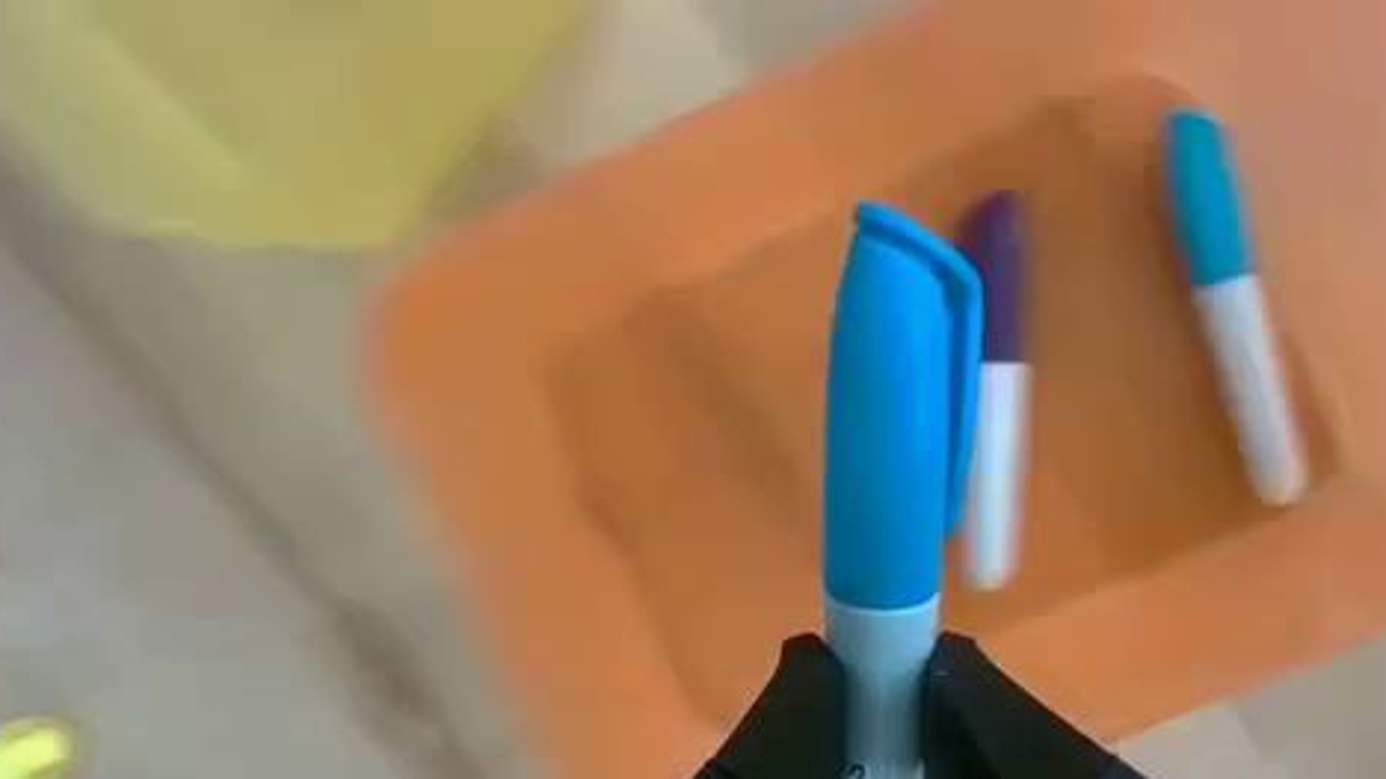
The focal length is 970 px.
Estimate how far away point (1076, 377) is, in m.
0.222
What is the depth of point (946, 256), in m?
0.090
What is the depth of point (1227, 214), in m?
0.207
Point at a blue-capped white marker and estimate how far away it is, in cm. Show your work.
Location: (1203, 179)
Opposite edges: (1185, 109), (1280, 504)
Span in pixels = √((1280 − 1185)² + (504 − 109)²) = 406 px
Physical span ≈ 8.9 cm
Distance = focal length × physical span ÷ span in pixels = 970 × 8.9 ÷ 406 = 21.3 cm
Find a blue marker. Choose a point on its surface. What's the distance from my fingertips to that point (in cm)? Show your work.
Where the fingertips would meet: pixel (901, 696), depth ≈ 10.9 cm
Blue marker: pixel (907, 324), depth ≈ 8.9 cm
Ahead = object depth − fingertip depth = 8.9 − 10.9 = -2.0 cm
Right of the fingertips ≈ -0.1 cm
Down from the fingertips ≈ -3.8 cm
Straight-line distance = √(ahead² + right² + down²) = √((-2.0)² + (-0.1)² + (-3.8)²) = 4.3 cm
